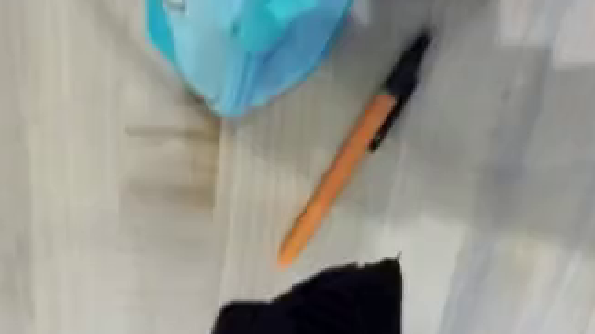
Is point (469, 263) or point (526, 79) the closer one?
point (526, 79)

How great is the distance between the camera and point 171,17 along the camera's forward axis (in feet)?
0.96

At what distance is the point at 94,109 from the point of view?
349 millimetres

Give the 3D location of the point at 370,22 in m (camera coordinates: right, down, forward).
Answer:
(0.035, -0.069, 0.325)

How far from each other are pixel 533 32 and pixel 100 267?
0.26 meters

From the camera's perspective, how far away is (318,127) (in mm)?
345

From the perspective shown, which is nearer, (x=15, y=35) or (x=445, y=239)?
(x=15, y=35)

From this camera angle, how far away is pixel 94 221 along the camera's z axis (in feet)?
1.22

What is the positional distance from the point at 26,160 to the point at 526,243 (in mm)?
265

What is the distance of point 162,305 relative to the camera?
0.39 m

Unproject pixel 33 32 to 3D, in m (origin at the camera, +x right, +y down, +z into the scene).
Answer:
(-0.119, -0.061, 0.338)

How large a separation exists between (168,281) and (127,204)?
0.05 metres

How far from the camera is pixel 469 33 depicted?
1.062 ft

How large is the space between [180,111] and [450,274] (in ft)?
0.56

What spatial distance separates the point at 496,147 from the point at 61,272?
0.24 m

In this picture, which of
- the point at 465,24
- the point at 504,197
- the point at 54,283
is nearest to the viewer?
the point at 465,24

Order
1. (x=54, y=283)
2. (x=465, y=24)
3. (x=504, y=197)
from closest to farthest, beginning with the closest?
(x=465, y=24) < (x=504, y=197) < (x=54, y=283)

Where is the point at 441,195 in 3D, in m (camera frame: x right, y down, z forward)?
(0.078, 0.015, 0.355)

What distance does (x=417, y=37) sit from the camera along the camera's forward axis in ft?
1.06

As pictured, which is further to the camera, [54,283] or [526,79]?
[54,283]

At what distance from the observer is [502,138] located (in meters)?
0.34

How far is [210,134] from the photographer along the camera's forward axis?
350mm

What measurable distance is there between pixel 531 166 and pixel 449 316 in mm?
103
